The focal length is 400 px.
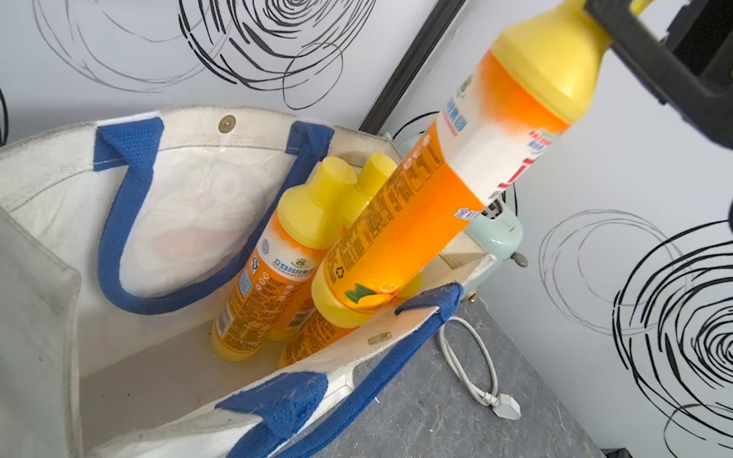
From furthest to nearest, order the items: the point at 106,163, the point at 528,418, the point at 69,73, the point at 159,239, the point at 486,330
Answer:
the point at 486,330 → the point at 528,418 → the point at 69,73 → the point at 159,239 → the point at 106,163

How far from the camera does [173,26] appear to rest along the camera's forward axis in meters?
0.45

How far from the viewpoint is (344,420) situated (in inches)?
11.79

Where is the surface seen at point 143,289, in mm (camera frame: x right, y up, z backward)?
(-185, -47, -319)

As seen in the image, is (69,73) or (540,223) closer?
(69,73)

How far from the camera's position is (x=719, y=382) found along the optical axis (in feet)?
2.02

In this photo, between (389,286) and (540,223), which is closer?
(389,286)

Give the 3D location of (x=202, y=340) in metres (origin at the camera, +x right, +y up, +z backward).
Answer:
(-0.169, -0.108, -0.398)

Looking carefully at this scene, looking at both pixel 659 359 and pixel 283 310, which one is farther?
pixel 659 359

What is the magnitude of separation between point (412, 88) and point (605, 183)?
0.38m

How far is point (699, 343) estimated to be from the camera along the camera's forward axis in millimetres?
621

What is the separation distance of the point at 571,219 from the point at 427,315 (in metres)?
0.54

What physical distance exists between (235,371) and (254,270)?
128mm

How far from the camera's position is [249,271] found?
339mm

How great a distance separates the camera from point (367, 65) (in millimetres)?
737

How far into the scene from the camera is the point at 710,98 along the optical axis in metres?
0.17

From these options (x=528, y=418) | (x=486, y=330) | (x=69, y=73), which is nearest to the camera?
(x=69, y=73)

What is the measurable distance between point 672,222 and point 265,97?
62.9cm

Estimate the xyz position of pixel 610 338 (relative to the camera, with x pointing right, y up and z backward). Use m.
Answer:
(0.404, -0.173, -0.689)

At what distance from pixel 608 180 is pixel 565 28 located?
1.840ft

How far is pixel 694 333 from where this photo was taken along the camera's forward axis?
2.043 feet

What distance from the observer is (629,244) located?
65.3 cm

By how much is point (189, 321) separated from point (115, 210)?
0.619 ft
